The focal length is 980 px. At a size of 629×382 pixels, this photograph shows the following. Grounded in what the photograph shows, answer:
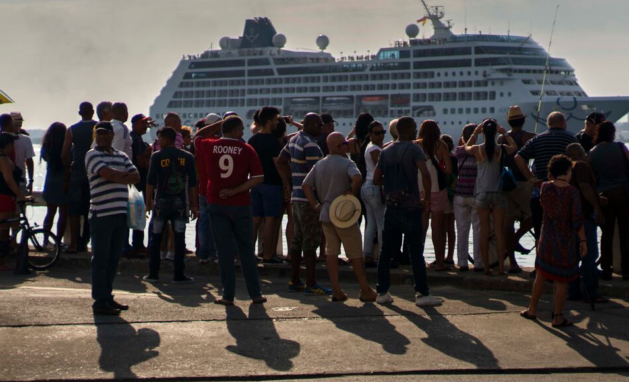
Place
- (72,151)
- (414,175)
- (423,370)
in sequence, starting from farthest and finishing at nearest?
(72,151) > (414,175) > (423,370)

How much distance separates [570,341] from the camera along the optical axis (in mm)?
7443

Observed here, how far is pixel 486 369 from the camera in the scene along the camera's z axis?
672cm

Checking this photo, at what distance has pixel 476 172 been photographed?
35.3 ft

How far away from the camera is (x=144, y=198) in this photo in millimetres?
11376

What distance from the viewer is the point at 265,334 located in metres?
7.78

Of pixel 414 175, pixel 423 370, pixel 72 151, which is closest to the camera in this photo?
pixel 423 370

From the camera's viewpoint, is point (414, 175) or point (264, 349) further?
point (414, 175)

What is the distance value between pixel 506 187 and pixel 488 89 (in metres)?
66.9

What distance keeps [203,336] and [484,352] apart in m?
2.16

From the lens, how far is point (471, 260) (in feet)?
42.1

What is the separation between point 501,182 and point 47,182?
18.7ft

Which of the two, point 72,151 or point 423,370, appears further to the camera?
point 72,151

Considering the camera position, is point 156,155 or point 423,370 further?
point 156,155

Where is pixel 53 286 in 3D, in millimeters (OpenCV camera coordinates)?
(-2714, 993, 10465)

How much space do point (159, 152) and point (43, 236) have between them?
2.85 meters

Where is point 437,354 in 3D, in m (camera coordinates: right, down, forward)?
(0.89, 1.18, 7.13)

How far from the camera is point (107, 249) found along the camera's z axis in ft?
28.1

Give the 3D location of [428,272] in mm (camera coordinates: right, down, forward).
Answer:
(1264, 912, 10898)

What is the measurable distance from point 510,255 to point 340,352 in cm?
395

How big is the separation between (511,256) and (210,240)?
11.9 ft

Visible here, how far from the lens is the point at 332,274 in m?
9.20

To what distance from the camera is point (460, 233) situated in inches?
433
